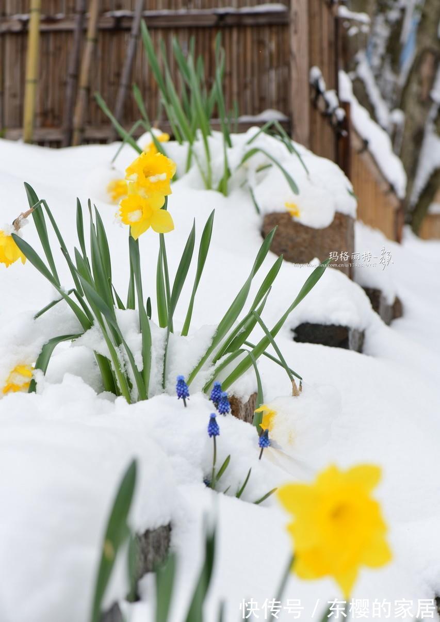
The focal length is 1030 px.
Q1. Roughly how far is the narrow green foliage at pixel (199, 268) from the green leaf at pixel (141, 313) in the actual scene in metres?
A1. As the crow flies, the narrow green foliage at pixel (199, 268) to the green leaf at pixel (141, 313) is 0.10 metres.

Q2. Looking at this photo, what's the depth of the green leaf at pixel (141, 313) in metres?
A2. Looking through the camera, the green leaf at pixel (141, 313) is about 1.20 metres away.

